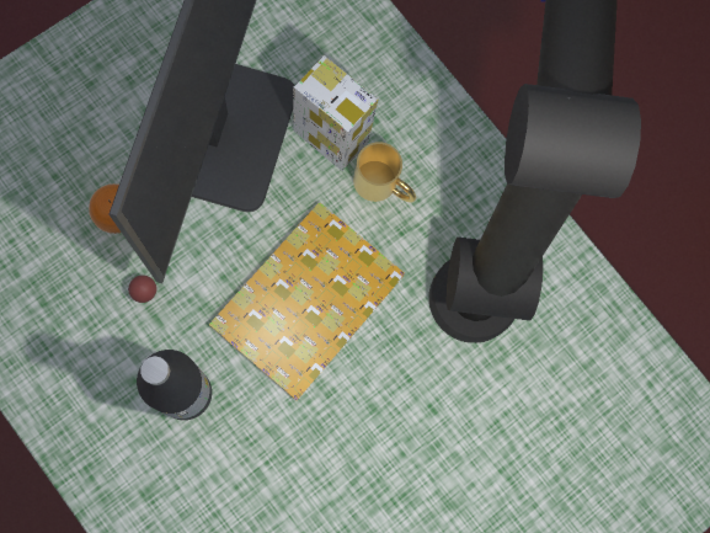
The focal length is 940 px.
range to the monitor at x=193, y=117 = 1.13 m
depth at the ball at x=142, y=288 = 1.32 m
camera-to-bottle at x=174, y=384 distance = 1.10 m
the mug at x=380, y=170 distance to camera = 1.42 m
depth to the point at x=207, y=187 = 1.39 m
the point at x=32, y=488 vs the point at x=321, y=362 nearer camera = The point at x=321, y=362
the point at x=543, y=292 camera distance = 1.39 m
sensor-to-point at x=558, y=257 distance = 1.41 m
